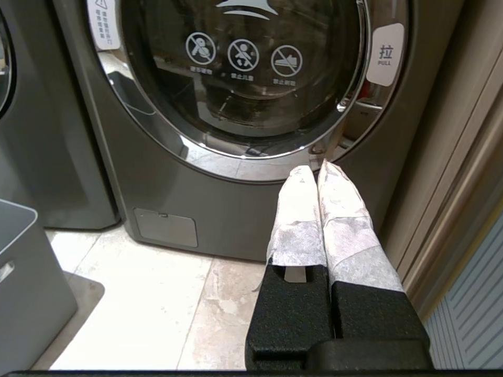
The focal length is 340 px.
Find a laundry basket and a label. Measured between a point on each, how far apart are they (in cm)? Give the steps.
Laundry basket: pixel (6, 326), depth: about 58.4 cm
Label: pixel (387, 34), depth: about 54.9 cm
Offset in the image plane: about 82.0 cm
Depth offset = 58.4 - 54.9 = 3.5 cm
Distance = sqrt(offset in the image plane^2 + depth offset^2) = sqrt(82.0^2 + 3.5^2) = 82.1 cm
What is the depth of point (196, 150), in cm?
69.5
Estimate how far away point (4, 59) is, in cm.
64.5
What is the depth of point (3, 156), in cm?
78.9
